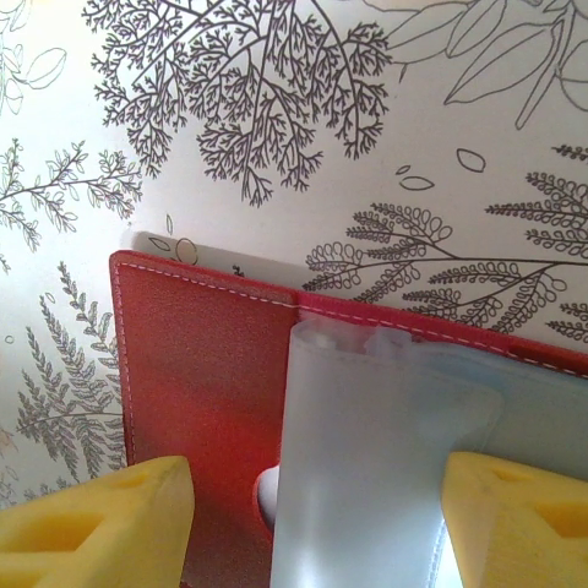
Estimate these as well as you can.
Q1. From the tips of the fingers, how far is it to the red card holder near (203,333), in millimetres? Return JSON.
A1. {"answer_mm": 46}

